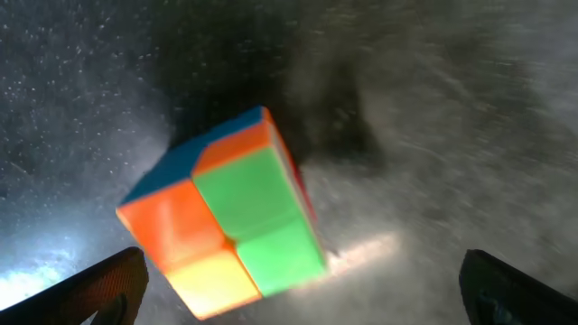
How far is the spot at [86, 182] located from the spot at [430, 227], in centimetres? 17.7 centimetres
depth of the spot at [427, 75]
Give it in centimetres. 13.1 centimetres
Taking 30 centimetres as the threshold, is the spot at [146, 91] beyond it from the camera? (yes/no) no
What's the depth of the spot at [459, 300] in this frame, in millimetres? 86 millimetres
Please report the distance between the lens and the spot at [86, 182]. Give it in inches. 5.4 inches
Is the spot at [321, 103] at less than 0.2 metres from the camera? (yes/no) yes
